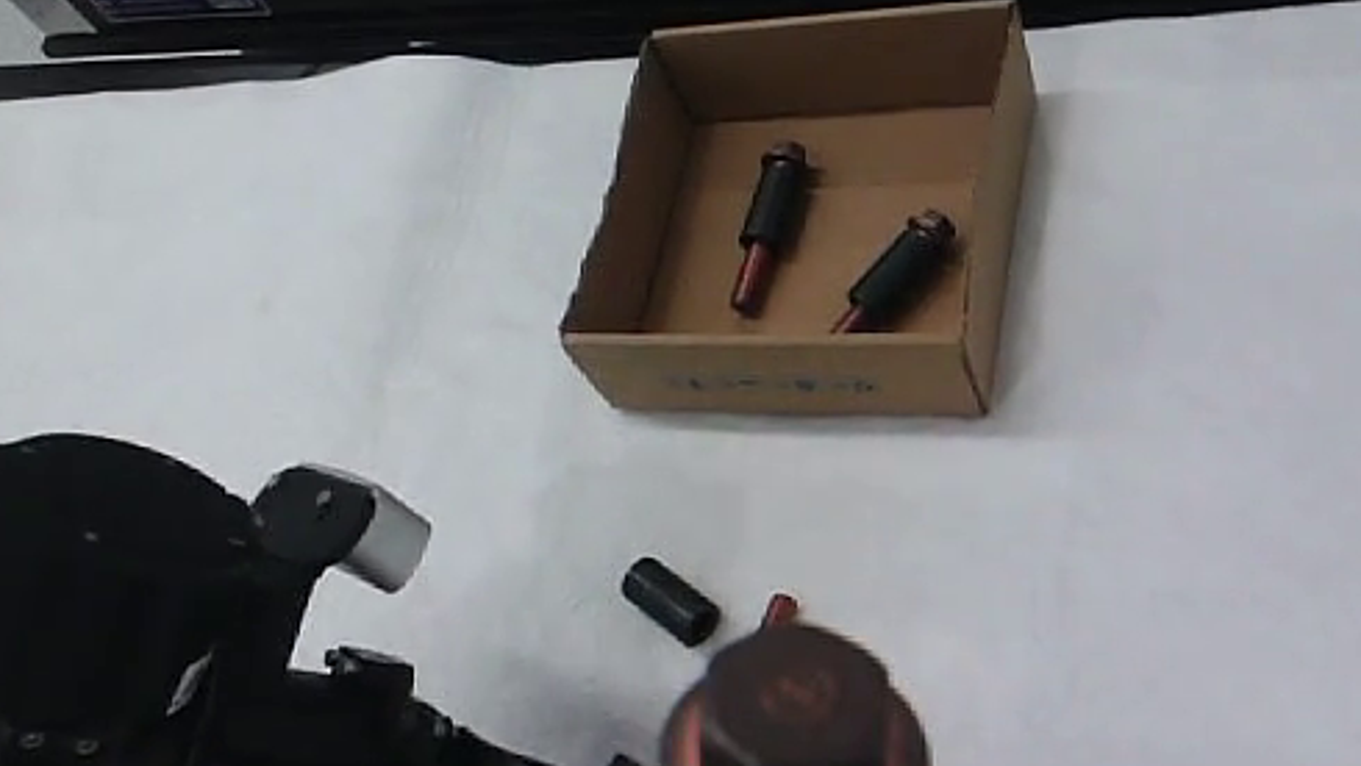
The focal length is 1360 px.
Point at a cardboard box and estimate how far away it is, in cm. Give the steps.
Position in the image: (912, 104)
Edge pixels: (605, 204), (1016, 210)
Size in pixels = sqrt((1016 - 605)^2 + (210 - 204)^2) = 411 px
Real size: about 16.1 cm
Distance from the camera = focal length * real size / size in pixels = 1360 * 16.1 / 411 = 53.3 cm
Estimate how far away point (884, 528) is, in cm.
49.4
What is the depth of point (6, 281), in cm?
70.4
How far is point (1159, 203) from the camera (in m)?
0.520
